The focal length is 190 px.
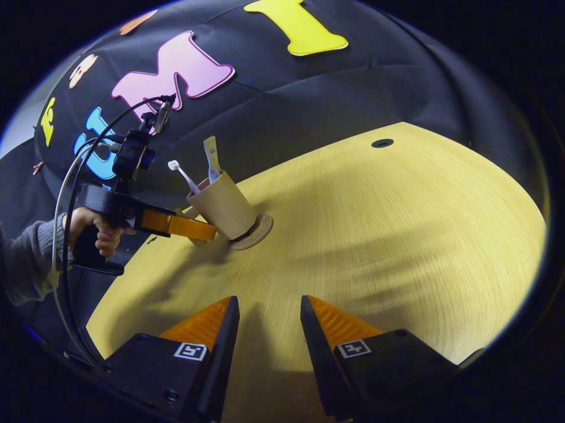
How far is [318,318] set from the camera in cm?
10.7

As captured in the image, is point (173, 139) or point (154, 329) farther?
point (173, 139)

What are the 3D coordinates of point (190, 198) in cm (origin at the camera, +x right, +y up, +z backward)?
(-14.1, 2.3, -26.9)

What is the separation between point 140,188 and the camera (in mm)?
607

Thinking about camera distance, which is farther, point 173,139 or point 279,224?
point 173,139

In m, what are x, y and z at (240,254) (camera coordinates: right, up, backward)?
(-0.067, -0.079, -0.292)

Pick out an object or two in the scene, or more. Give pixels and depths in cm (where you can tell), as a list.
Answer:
- yellow wooden desktop (388, 235): 18.1 cm
- grey sleeve (26, 258)
- round coaster (254, 232): 32.0 cm

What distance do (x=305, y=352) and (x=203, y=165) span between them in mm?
613

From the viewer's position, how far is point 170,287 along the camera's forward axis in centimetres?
29.9

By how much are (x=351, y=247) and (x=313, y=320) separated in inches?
4.48

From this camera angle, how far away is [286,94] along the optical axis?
0.409 m

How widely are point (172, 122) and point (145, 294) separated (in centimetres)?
54.4

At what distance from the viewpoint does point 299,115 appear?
1.493ft

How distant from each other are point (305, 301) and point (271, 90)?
0.514m

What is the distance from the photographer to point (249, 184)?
55.7 centimetres

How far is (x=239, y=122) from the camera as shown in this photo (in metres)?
0.463

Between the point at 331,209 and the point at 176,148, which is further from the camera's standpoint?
the point at 176,148

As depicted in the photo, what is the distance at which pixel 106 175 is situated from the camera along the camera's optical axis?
1.714 feet
